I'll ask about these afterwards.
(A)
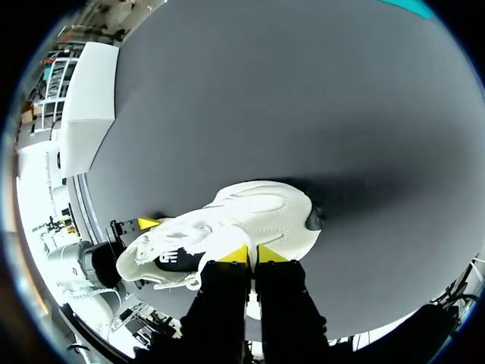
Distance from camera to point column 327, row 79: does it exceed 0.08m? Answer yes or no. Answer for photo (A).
Yes

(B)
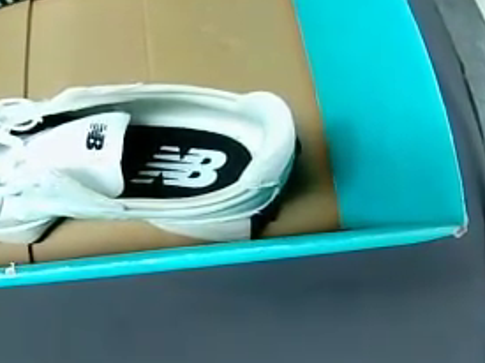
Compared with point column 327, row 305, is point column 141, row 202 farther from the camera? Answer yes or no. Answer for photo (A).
Yes

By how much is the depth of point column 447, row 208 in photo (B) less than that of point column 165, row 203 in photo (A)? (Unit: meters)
0.075

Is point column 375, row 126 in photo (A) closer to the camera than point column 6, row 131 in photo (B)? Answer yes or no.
Yes

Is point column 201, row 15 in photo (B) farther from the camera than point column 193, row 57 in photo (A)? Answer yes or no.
Yes

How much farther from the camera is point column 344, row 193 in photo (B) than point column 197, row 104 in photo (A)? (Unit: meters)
0.099

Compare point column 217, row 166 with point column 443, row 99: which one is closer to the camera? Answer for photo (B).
point column 217, row 166

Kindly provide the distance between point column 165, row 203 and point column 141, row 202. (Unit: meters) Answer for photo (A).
0.085

